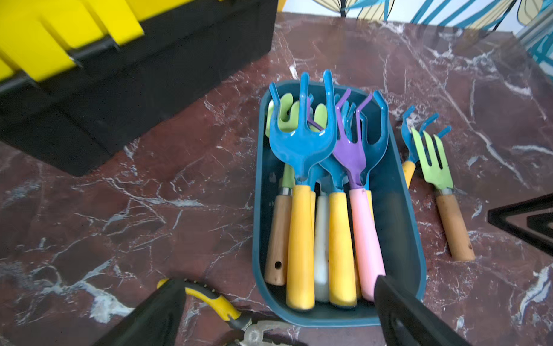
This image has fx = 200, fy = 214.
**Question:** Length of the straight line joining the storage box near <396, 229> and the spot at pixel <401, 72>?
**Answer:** Roughly 32.3cm.

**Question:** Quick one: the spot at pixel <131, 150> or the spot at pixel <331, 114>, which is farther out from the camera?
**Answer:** The spot at pixel <131, 150>.

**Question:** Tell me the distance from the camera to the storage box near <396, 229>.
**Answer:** Roughly 22.2cm.

